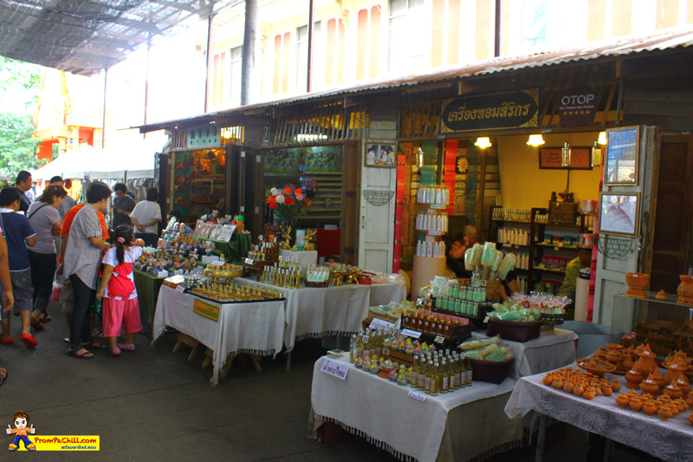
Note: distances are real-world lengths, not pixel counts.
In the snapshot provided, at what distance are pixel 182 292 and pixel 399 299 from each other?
2709 millimetres

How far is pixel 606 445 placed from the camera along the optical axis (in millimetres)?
3260

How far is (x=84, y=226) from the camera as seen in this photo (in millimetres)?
5758

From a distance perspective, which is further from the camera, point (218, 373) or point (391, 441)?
point (218, 373)

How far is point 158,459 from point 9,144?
36.1m

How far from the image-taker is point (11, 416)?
4.25m

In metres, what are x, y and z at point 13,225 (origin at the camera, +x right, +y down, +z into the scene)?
(-3.76, -0.06, 5.96)

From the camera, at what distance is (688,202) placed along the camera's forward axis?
5.64 meters

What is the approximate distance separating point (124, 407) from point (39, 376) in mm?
1278

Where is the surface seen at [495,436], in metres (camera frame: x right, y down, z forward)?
(1.03, 1.42, 3.64)

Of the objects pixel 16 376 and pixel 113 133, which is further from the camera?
pixel 113 133

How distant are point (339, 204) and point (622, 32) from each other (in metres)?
6.25

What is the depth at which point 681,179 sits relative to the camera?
5664mm

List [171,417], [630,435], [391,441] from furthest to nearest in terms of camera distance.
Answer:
[171,417] > [391,441] > [630,435]

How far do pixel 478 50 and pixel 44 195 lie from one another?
30.7 feet

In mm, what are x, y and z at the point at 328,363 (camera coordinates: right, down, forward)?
(-135, 1007, 4012)

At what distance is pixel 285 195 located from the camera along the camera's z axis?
25.6 feet

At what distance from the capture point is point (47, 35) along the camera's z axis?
16.8m

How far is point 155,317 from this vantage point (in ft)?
20.9

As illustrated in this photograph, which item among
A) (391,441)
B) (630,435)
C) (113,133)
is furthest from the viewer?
(113,133)

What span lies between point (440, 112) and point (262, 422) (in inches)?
207

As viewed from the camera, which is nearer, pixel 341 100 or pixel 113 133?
pixel 341 100

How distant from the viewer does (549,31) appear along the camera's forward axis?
11.1 m
